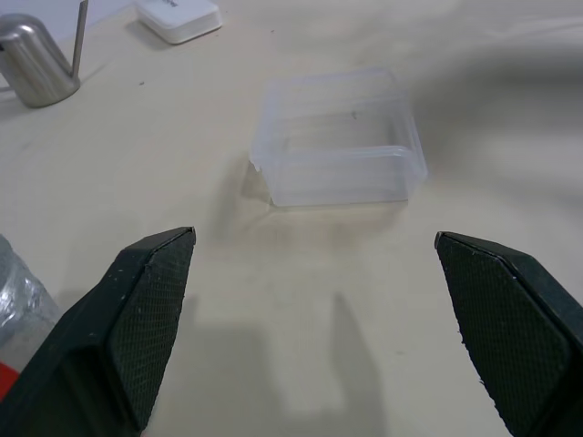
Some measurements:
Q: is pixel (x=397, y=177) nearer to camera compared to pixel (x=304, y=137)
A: Yes.
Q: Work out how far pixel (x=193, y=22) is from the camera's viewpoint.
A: Close to 44.2 cm.
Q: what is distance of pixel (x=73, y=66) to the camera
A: Roughly 41.2 cm from the viewpoint.
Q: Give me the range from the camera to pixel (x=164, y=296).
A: Roughly 7.8 cm from the viewpoint.
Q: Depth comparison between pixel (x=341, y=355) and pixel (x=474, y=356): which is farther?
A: Pixel (x=341, y=355) is deeper.
